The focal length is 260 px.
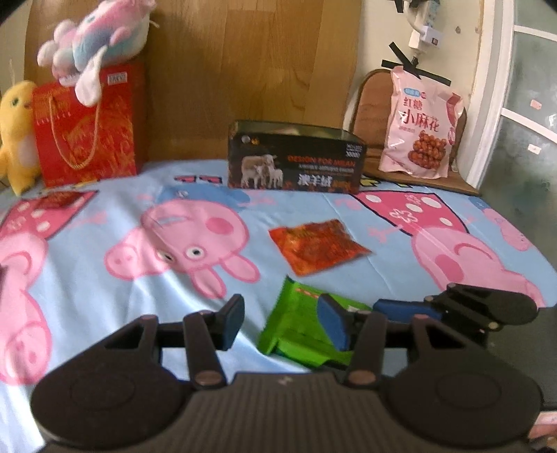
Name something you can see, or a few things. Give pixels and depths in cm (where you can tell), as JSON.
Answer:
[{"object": "bed", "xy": [87, 223], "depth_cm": 25.2}, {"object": "plush toy", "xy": [96, 33]}, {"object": "red gift bag", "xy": [86, 124], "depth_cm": 29.5}, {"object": "pink snack bag", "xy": [420, 124], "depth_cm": 44.4}]

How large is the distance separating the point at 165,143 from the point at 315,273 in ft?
1.379

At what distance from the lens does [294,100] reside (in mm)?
473

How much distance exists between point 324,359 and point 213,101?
0.478m

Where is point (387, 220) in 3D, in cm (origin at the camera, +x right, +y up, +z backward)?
(13.9, 2.5, -33.2)

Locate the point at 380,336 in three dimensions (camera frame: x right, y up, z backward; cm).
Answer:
(3.2, -3.2, -7.8)

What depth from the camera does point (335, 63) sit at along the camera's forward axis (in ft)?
1.394

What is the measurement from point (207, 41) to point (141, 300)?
0.450m

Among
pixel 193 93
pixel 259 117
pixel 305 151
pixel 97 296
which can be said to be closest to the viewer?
pixel 97 296

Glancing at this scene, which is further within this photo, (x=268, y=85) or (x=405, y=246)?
(x=268, y=85)

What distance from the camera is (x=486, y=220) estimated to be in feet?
1.294

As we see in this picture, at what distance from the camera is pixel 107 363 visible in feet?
0.180

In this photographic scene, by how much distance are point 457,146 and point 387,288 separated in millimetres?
645

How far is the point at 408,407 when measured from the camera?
0.151ft

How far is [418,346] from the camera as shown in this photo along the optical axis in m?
0.070

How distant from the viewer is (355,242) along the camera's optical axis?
27.6 cm

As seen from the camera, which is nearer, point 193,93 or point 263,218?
point 263,218

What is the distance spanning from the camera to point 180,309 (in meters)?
0.184
